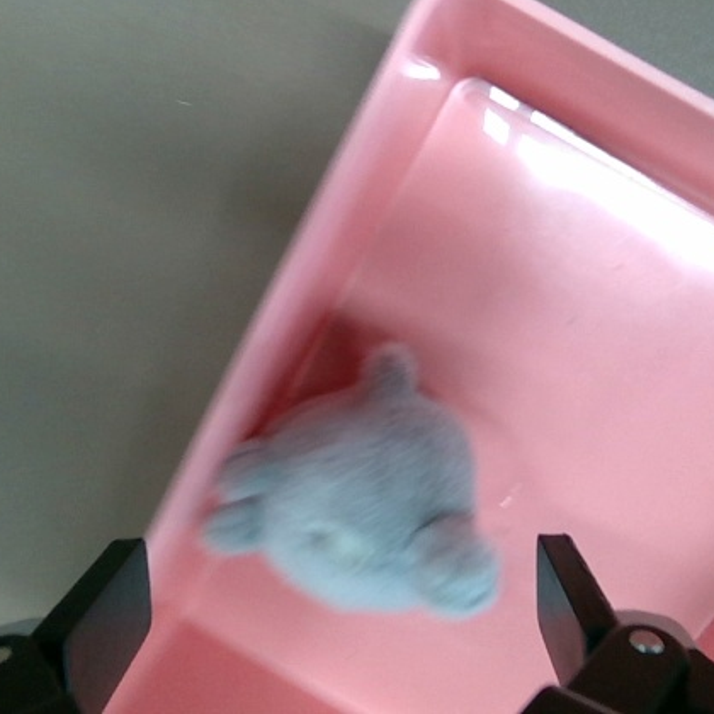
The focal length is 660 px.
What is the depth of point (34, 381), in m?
0.313
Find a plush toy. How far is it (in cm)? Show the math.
Location: (354, 500)
Edge pixels: (287, 417), (418, 604)
Size in pixels = √((418 - 287)² + (604 - 417)²) = 228 px
Actual size ≈ 8.1 cm
Depth = focal length × actual size / size in pixels = 660 × 8.1 / 228 = 23.4 cm
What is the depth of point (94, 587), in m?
0.125
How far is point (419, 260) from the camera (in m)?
0.276
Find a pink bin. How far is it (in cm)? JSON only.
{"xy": [663, 313], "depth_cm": 26.6}
